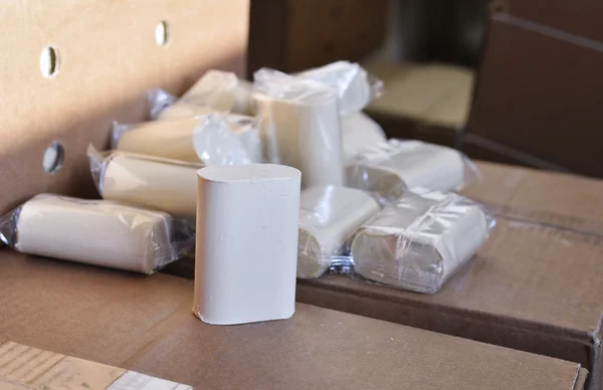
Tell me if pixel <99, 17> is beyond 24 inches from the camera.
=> yes
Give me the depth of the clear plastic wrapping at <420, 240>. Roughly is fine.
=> 31 inches
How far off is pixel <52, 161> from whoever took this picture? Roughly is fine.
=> 34 inches
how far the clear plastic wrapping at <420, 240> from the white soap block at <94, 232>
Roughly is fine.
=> 8 inches
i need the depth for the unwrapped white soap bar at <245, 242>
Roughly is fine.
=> 29 inches
